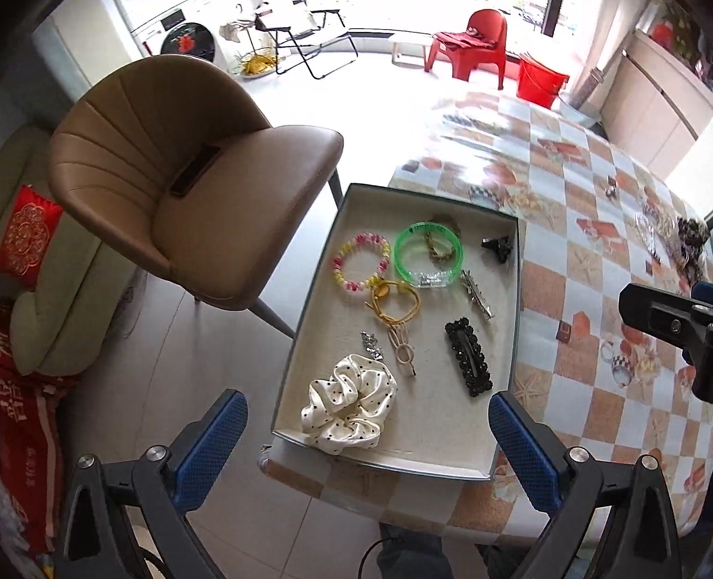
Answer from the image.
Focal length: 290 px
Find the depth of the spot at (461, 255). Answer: 30.0 cm
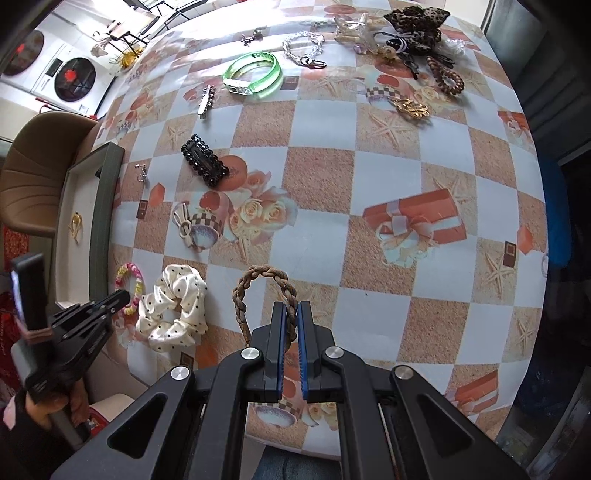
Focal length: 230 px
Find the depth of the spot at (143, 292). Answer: 24.7 cm
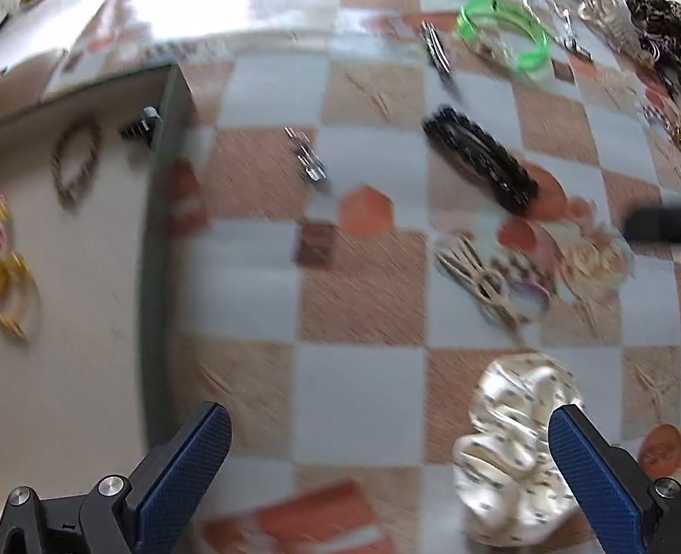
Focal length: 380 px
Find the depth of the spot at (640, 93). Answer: 24.3 cm
